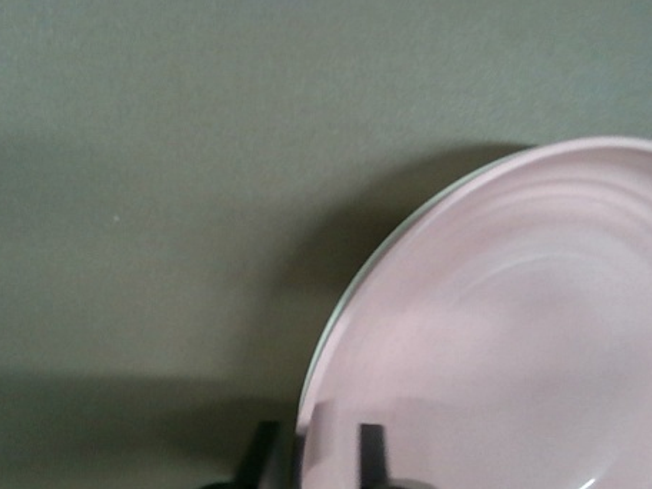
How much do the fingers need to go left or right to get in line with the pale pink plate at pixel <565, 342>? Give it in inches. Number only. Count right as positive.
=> 3.3
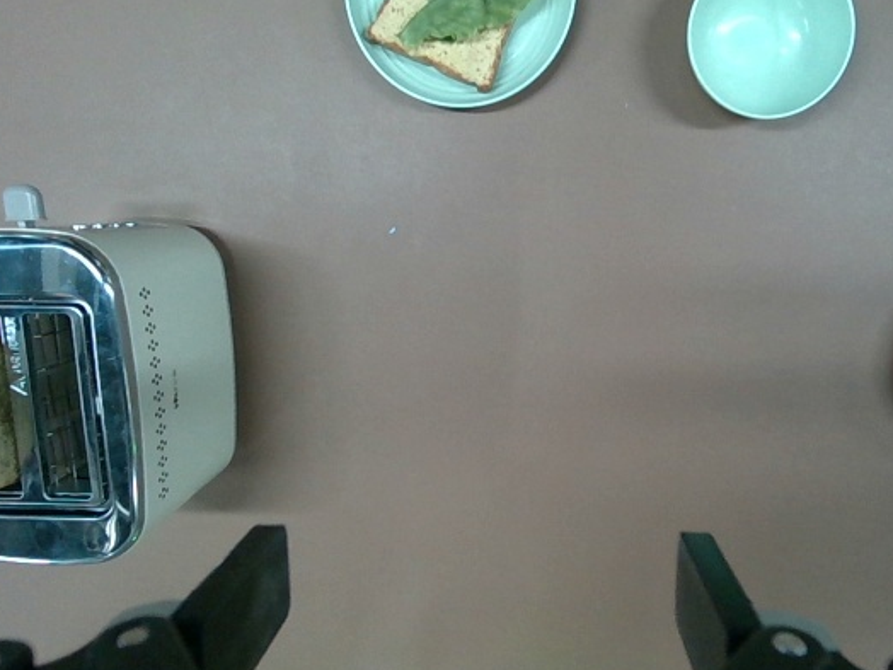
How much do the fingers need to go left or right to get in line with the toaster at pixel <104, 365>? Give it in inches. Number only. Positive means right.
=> -11.3
